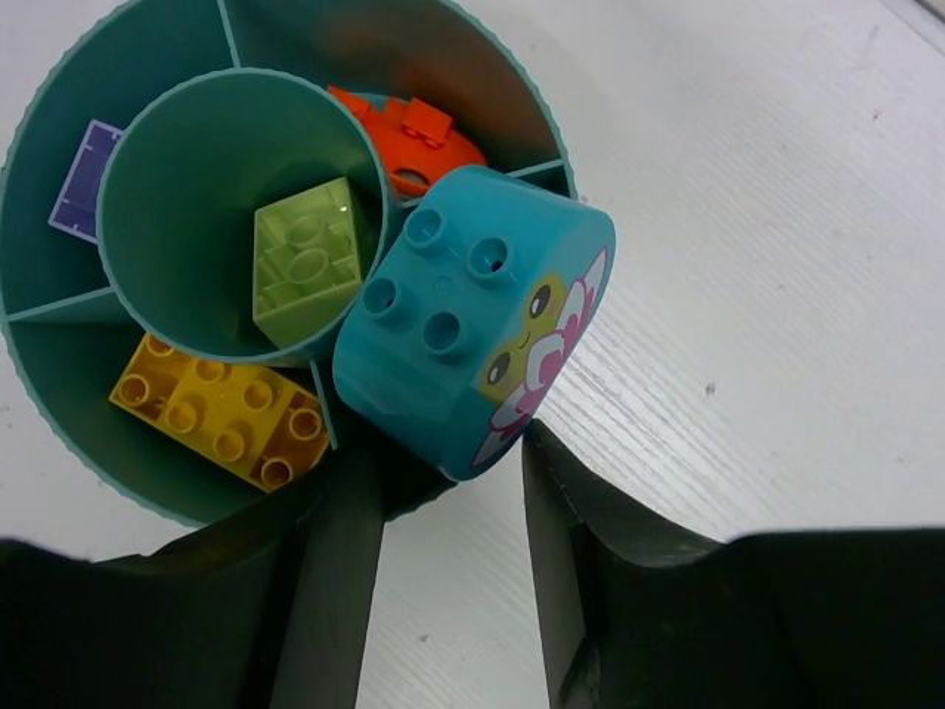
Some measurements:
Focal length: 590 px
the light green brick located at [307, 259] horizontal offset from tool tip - Left 0.039 meters.
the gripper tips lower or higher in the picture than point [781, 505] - Higher.
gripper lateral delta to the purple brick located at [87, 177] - Left 0.100 meters.
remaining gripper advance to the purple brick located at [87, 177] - 0.058 meters.
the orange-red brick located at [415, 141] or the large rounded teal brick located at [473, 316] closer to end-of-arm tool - The large rounded teal brick.
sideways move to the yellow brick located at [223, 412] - Left 0.065 meters.
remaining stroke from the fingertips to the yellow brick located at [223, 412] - 0.011 meters.
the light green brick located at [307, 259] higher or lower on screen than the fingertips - Higher.
